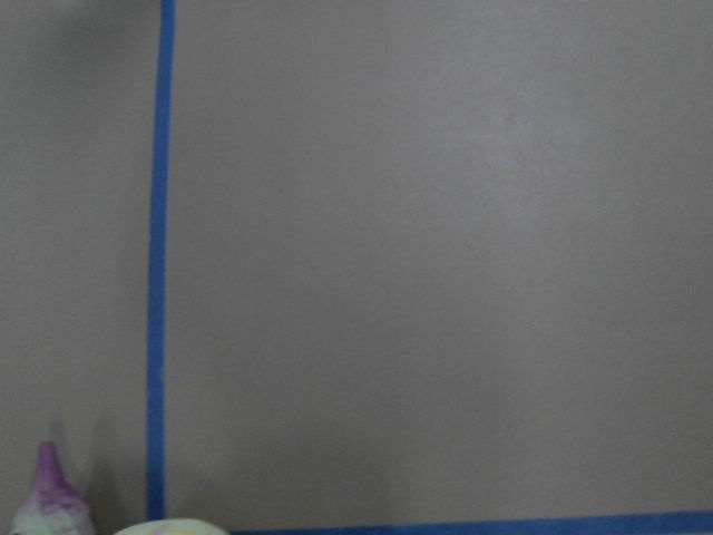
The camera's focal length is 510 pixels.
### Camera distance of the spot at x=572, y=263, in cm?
Its depth is about 27.4 centimetres.

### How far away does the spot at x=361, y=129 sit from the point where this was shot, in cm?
I'd say 30.4 centimetres.

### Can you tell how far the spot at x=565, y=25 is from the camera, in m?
0.305 metres, roughly.

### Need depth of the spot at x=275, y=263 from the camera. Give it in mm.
Close to 291 millimetres.

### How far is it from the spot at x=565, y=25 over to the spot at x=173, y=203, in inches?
Somewhere around 10.1 inches.

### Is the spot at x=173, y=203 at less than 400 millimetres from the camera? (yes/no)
Yes

